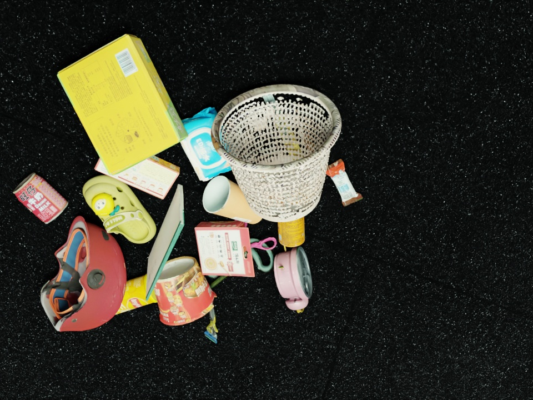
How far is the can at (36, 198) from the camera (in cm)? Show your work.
Edges: (22, 181), (58, 216)
Real span ≈ 10.5 cm
Apparent span = √((58 − 22)² + (216 − 181)²) = 50 px
Focal length ≈ 510 px
Depth = focal length × real span ÷ apparent span = 510 × 10.5 ÷ 50 = 107.1 cm
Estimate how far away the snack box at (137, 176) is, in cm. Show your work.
Edges: (99, 159), (170, 189)
Real span ≈ 15.8 cm
Apparent span = √((170 − 99)² + (189 − 159)²) = 77 px
Depth = focal length × real span ÷ apparent span = 510 × 15.8 ÷ 77 = 104.6 cm
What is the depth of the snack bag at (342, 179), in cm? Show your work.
Edges: (333, 162), (354, 202)
Real span ≈ 9.5 cm
Apparent span = √((354 − 333)² + (202 − 162)²) = 45 px
Depth = focal length × real span ÷ apparent span = 510 × 9.5 ÷ 45 = 107.7 cm
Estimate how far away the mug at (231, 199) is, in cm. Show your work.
Edges: (202, 201), (261, 218)
Real span ≈ 12.8 cm
Apparent span = √((261 − 202)² + (218 − 201)²) = 61 px
Depth = focal length × real span ÷ apparent span = 510 × 12.8 ÷ 61 = 107.0 cm
